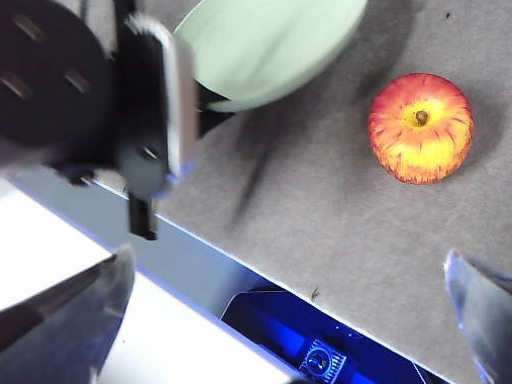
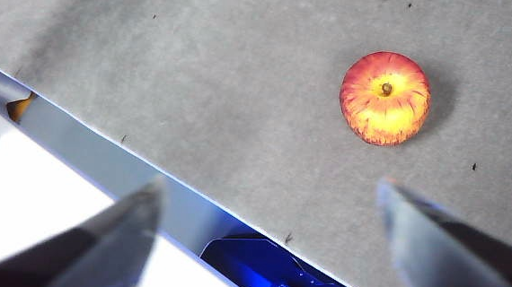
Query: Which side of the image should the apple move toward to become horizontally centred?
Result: left
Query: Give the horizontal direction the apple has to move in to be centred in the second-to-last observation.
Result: left
